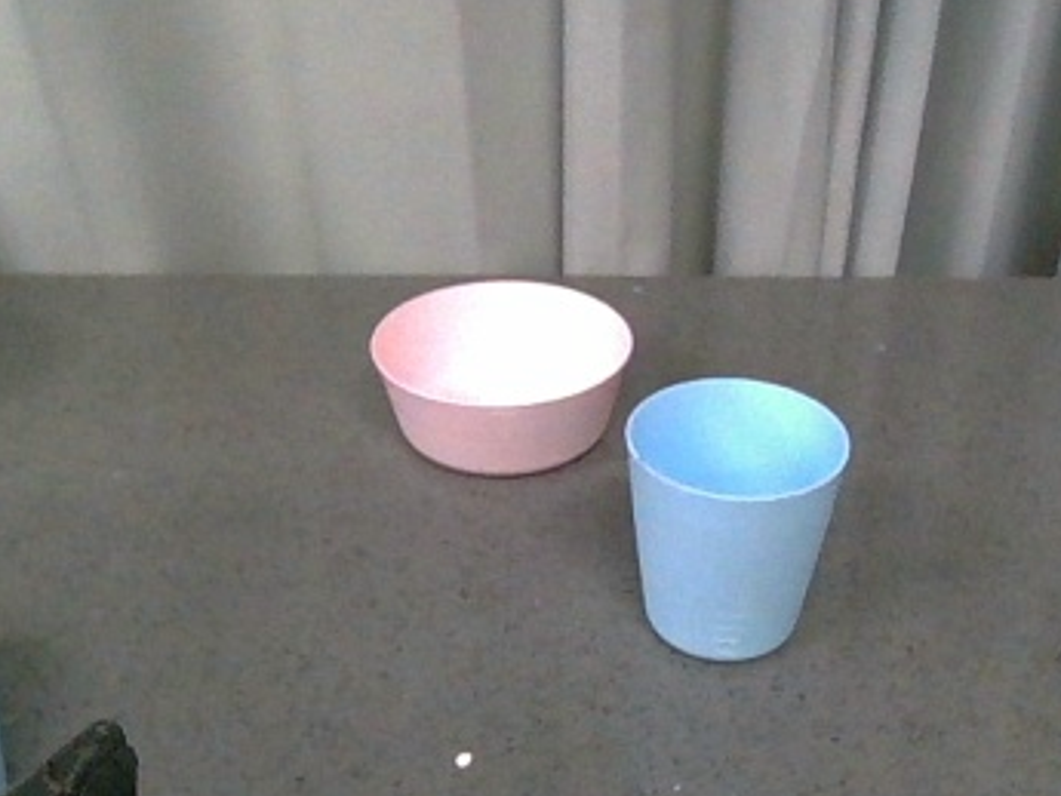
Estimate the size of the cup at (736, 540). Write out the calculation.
True span ≈ 10.3 cm
Endpoints: (736, 379), (736, 659)
Span in pixels = 659 - 379 = 280 px
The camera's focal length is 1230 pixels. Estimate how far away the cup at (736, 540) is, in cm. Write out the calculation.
Distance from the camera = focal length × true span / span in pixels = 1230 × 10.3 / 280 = 45.2 cm
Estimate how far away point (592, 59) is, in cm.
65.0
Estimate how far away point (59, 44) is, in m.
0.658
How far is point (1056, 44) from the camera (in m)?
0.671
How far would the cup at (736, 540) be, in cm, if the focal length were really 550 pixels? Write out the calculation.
Distance from the camera = focal length × true span / span in pixels = 550 × 10.3 / 280 = 20.2 cm
